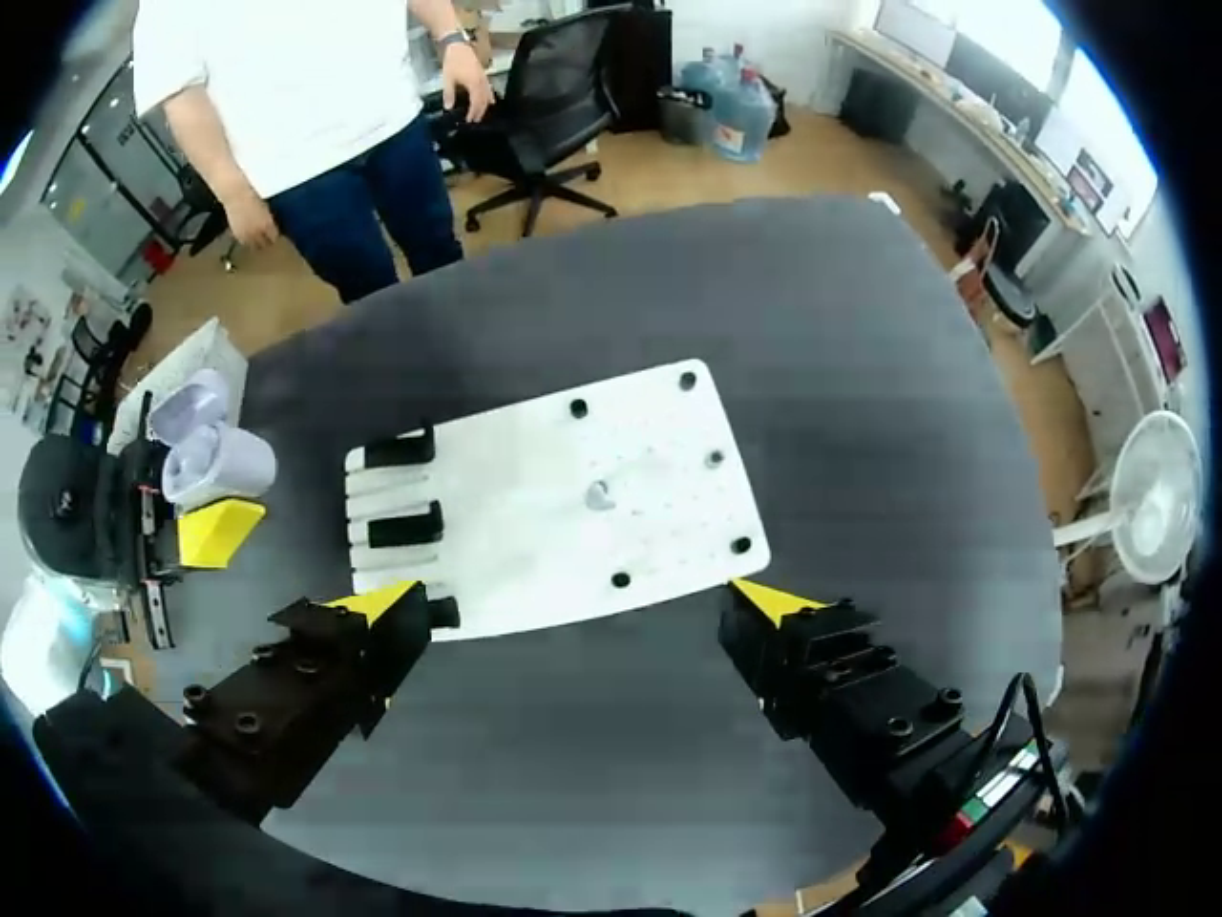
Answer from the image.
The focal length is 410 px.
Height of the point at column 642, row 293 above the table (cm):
0
